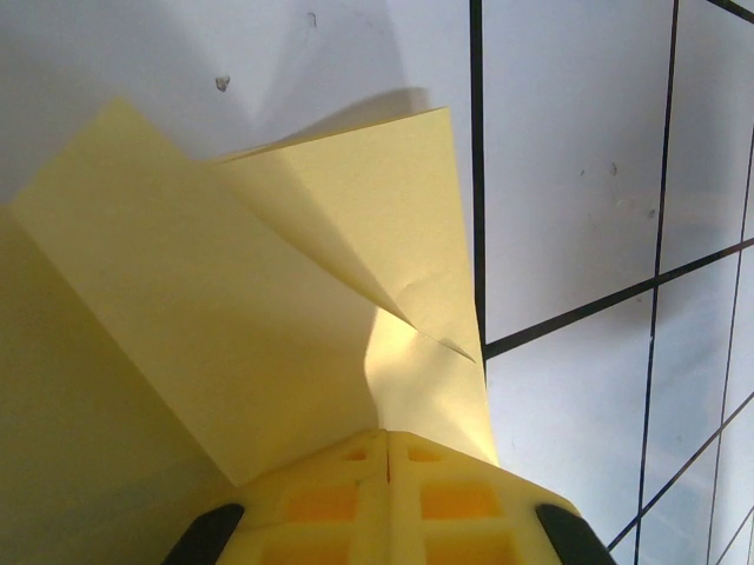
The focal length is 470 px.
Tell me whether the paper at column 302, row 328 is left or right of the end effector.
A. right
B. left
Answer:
B
